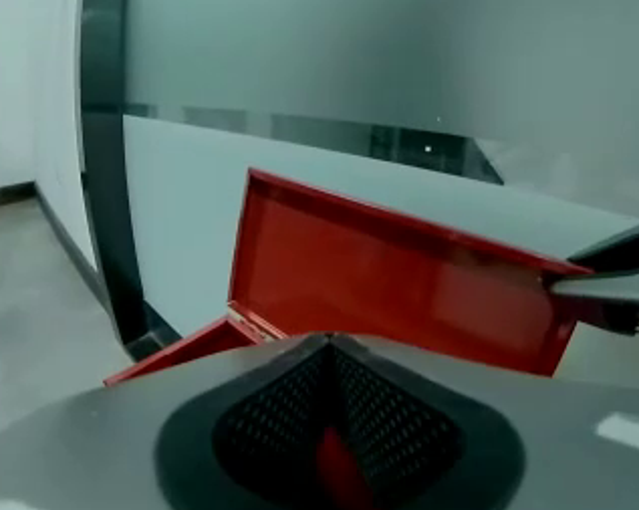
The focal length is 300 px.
Camera-to-black frame post located at <103, 113> range?
A: 1353 millimeters
B: 308 millimeters
C: 646 millimeters
D: 147 millimeters
C

What depth would a depth sensor at the camera report for the point at <51, 331>?
A: 987 millimeters
B: 663 millimeters
A

depth from camera for the point at <234, 81>
A: 47 millimeters
B: 97 millimeters
C: 200 millimeters
D: 411 millimeters
D

At what distance from the camera does the point at <603, 216> appear?
A: 224 millimeters
B: 52 millimeters
C: 25 millimeters
D: 108 millimeters
A

